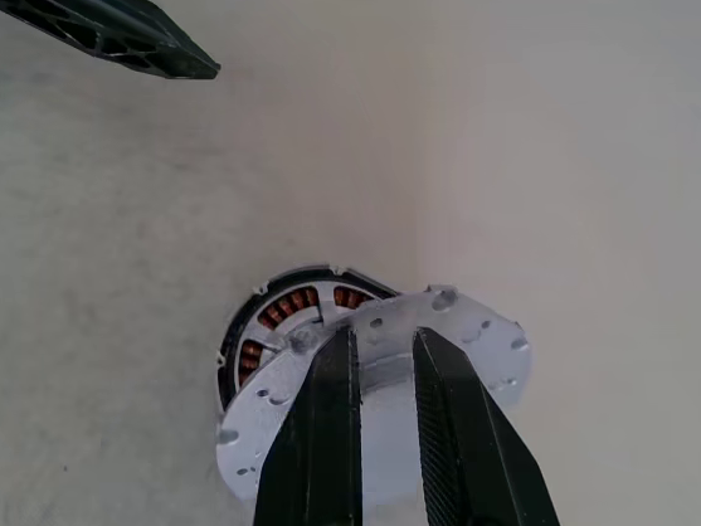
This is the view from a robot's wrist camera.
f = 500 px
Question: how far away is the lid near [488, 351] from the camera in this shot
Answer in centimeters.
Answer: About 12 centimeters

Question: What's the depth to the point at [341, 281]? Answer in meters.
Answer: About 0.21 meters

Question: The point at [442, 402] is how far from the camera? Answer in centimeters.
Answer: About 8 centimeters

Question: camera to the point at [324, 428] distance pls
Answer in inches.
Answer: About 3 inches

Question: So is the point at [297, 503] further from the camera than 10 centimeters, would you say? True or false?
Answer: False

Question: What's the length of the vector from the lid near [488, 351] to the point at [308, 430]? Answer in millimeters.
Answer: About 62 millimeters

